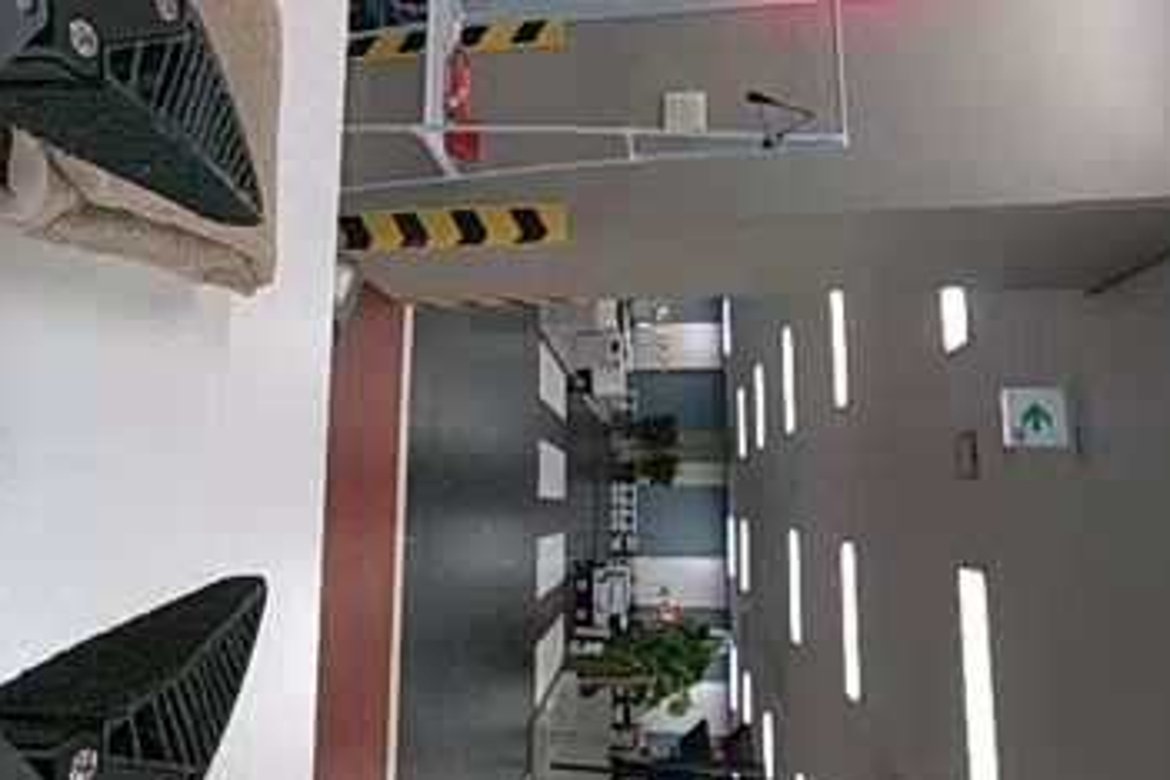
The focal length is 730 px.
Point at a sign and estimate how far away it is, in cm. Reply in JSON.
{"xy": [1035, 408], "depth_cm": 275.1}
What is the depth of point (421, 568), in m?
3.49
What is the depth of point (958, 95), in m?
2.05
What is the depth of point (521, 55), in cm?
229.0
